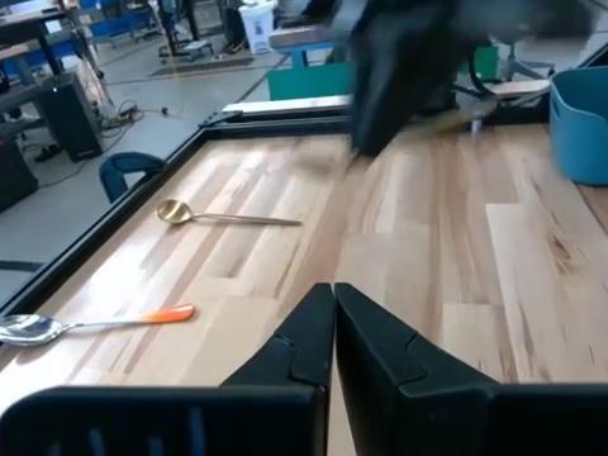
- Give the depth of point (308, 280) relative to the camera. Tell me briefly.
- 36.1 cm, roughly.
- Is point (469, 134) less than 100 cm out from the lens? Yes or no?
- yes
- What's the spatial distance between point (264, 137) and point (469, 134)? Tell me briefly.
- That's roughly 30.7 cm.
